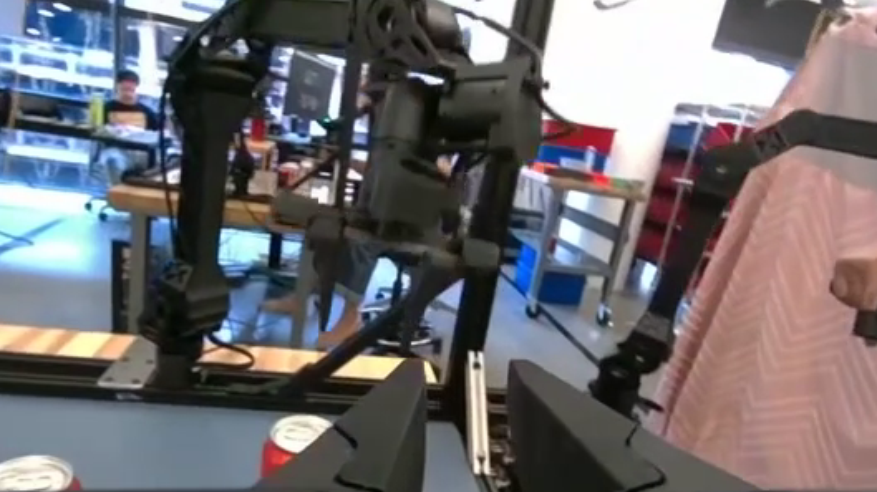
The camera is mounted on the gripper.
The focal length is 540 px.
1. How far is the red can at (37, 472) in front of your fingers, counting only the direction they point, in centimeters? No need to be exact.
~18 centimeters
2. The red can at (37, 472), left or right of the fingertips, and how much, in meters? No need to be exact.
Left 0.25 meters
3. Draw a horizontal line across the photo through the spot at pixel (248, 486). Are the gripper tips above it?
Yes
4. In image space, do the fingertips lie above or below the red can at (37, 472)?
Above
